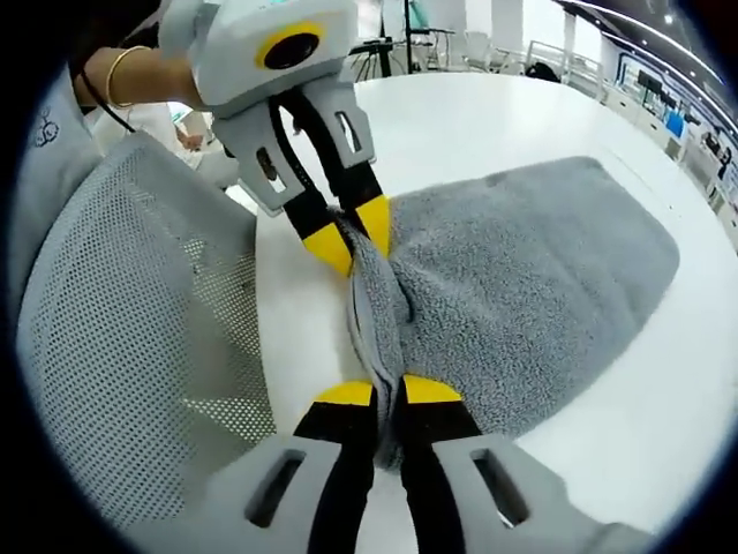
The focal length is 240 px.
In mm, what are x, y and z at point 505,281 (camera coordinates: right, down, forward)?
(77, 7, 139)

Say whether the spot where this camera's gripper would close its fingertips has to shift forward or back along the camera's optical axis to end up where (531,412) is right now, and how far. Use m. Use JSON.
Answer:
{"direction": "back", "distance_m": 0.033}

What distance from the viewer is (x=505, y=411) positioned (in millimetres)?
97

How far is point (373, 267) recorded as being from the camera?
0.138 metres

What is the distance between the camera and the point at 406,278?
0.144 m

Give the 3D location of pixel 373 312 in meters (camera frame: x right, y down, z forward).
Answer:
(-0.005, 0.022, 0.126)

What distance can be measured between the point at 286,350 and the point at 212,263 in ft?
0.300

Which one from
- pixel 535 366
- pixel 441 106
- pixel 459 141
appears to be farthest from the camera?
pixel 441 106

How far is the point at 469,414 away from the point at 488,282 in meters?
0.088

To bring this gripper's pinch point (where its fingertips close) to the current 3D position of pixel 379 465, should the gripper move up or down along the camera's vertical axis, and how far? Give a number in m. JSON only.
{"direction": "down", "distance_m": 0.040}

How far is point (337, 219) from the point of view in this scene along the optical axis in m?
0.147

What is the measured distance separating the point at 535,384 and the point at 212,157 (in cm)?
109.8

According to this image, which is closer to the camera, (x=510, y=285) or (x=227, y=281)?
(x=510, y=285)

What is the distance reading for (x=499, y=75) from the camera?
0.571 m

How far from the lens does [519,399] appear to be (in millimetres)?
99

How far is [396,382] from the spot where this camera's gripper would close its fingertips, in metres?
0.022

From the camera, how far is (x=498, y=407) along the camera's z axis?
9.9 centimetres

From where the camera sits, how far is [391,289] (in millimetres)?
136

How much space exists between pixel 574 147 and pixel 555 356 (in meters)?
0.353

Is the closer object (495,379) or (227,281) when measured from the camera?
(495,379)

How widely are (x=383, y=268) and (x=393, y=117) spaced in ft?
0.980

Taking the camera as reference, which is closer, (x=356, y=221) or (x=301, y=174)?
(x=301, y=174)

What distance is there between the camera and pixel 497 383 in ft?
0.348

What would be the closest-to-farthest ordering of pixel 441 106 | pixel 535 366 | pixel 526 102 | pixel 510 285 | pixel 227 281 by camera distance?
1. pixel 535 366
2. pixel 510 285
3. pixel 227 281
4. pixel 441 106
5. pixel 526 102

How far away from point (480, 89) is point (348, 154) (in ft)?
1.722

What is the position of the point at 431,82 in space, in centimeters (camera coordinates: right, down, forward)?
(12.3, -46.3, 46.5)

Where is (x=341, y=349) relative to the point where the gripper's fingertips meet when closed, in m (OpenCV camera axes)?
(-0.035, -0.008, 0.012)
